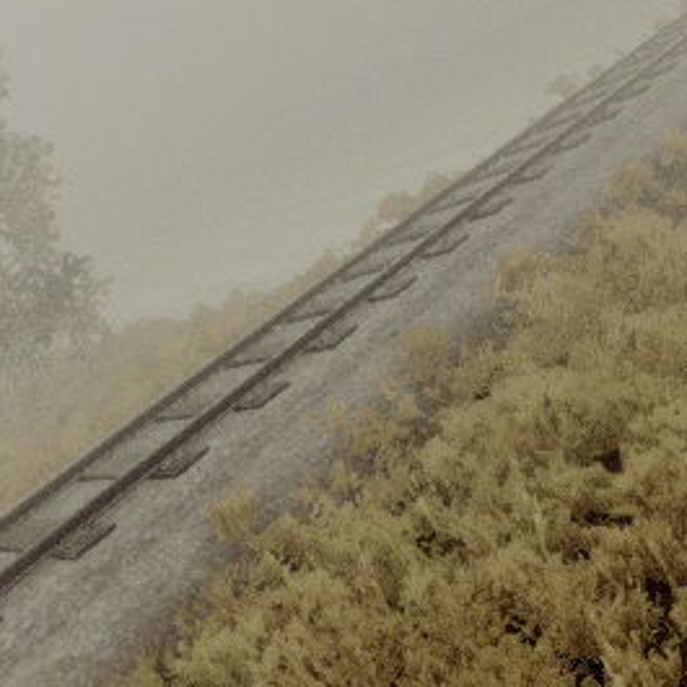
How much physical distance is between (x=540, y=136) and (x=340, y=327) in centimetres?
895

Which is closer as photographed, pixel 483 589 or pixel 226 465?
pixel 483 589

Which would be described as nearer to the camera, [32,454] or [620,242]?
[620,242]

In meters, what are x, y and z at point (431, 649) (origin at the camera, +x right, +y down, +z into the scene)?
(0.51, 1.85, 5.00)

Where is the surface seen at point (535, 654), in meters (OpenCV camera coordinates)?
(0.89, 1.50, 4.07)

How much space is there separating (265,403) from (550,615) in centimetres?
496

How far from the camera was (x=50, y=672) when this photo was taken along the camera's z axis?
5.79 meters

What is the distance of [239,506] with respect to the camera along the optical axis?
680 cm

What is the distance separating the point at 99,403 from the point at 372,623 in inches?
427

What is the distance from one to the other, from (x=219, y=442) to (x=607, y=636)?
16.4ft

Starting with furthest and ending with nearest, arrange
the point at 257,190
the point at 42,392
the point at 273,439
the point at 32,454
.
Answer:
the point at 257,190 → the point at 42,392 → the point at 32,454 → the point at 273,439

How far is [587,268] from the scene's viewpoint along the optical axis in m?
9.59

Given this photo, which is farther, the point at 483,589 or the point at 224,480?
the point at 224,480

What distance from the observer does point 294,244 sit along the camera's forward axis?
26596mm

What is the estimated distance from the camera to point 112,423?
12.9m

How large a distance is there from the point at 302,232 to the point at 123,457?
20.1 meters

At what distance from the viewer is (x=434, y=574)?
5.42 m

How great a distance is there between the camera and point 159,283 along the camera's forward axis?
33220 millimetres

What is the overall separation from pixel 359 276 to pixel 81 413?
5.55 meters

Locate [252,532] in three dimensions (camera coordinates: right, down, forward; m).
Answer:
(-0.78, 1.61, 6.87)

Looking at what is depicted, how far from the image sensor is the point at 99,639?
6.01 metres

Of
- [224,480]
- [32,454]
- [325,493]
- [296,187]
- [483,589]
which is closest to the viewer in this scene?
[483,589]
